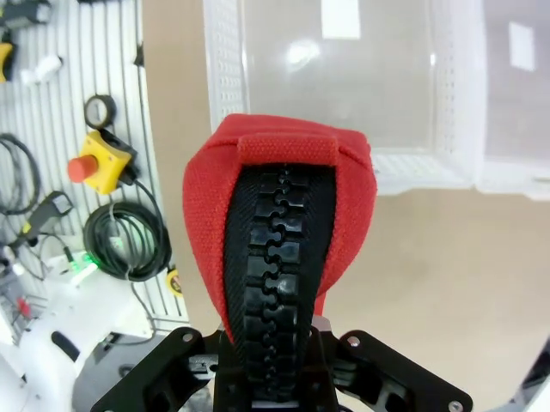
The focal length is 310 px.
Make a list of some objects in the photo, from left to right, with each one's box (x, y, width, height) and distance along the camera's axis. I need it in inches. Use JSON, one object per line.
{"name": "coiled black cable", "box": [0, 133, 41, 83], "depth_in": 20.7}
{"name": "black yellow handheld tool", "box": [9, 191, 64, 58], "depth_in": 18.8}
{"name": "coiled black cable", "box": [83, 181, 89, 101], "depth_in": 20.0}
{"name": "yellow tape measure", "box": [166, 270, 17, 27], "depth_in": 20.6}
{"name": "clear plastic bin", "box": [205, 0, 281, 195], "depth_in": 10.3}
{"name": "clear plastic bin", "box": [477, 0, 73, 200], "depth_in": 10.6}

